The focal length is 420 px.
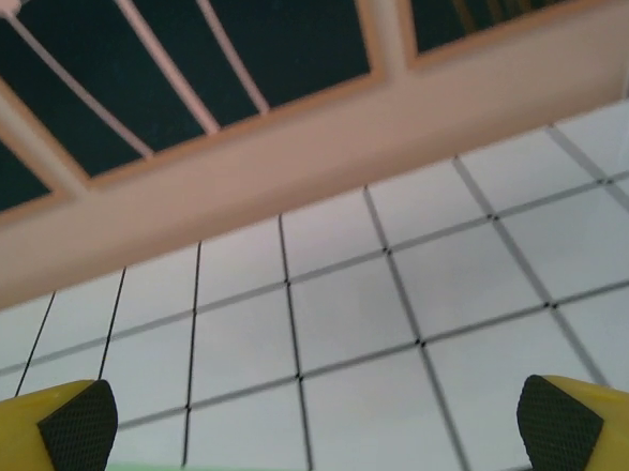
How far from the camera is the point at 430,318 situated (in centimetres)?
34.0

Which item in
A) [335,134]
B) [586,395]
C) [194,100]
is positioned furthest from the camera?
[335,134]

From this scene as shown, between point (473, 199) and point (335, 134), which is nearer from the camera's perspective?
point (473, 199)

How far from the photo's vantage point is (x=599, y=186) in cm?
37.8

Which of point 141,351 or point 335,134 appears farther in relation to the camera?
point 335,134

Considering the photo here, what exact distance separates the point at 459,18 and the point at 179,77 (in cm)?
25.8

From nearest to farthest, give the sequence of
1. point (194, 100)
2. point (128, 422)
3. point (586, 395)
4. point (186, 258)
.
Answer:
point (586, 395) → point (128, 422) → point (194, 100) → point (186, 258)

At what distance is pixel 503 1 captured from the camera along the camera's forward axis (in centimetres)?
38.1

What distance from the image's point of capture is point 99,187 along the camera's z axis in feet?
1.47

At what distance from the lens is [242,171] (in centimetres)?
45.9

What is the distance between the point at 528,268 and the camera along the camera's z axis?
0.34m

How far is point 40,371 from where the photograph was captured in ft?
1.41

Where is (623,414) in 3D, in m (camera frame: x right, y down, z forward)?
(0.051, 0.030, 0.070)

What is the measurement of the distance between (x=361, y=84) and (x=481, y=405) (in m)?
0.30

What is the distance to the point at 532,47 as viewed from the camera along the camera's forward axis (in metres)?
0.41

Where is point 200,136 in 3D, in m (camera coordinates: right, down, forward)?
(-0.114, -0.099, 0.424)

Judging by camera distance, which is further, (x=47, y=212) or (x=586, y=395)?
(x=47, y=212)

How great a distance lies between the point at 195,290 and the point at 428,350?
0.808ft

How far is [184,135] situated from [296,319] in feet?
0.70

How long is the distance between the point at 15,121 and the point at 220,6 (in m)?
0.22

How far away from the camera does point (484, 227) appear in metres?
0.39

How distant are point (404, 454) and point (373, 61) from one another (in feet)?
1.09

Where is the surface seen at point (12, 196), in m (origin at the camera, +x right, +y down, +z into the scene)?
(-0.319, -0.041, 0.437)
